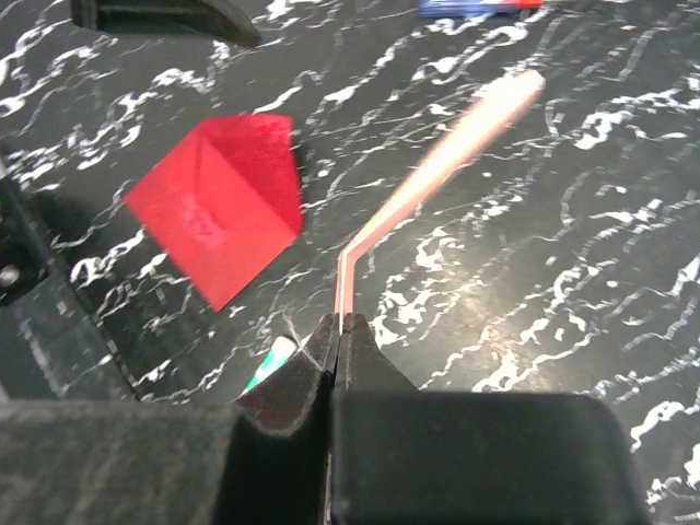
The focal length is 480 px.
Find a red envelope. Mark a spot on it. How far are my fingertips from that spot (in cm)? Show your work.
Where the fingertips would meet: at (342, 323), depth ≈ 14.9 cm
Red envelope: at (213, 201), depth ≈ 49.0 cm
Forward = object depth − fingertip depth = 49.0 − 14.9 = 34.1 cm
Right of the fingertips ≈ -15.1 cm
Down from the fingertips ≈ -8.5 cm
Total distance = √(forward² + right² + down²) = √(34.1² + (-15.1)² + (-8.5)²) = 38.3 cm
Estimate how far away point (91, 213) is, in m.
0.505
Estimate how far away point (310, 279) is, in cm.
47.2
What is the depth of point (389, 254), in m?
0.466
